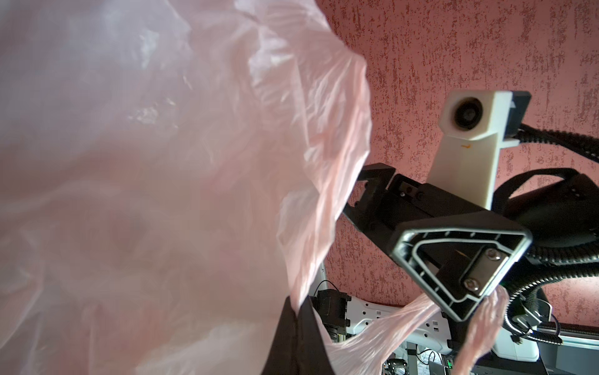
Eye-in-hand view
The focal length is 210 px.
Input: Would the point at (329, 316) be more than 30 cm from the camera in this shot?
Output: Yes.
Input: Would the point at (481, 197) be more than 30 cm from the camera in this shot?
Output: No.
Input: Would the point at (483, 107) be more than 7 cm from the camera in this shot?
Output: Yes.
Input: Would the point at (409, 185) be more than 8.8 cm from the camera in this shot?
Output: Yes.
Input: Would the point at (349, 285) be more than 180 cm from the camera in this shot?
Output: No.
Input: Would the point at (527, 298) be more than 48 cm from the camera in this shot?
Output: No.
